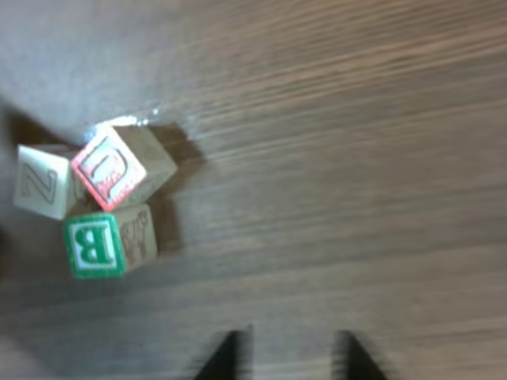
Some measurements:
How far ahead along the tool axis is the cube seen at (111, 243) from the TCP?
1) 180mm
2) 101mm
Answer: 2
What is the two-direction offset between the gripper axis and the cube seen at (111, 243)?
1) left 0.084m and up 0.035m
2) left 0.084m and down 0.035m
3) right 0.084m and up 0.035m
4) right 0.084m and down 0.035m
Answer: 2
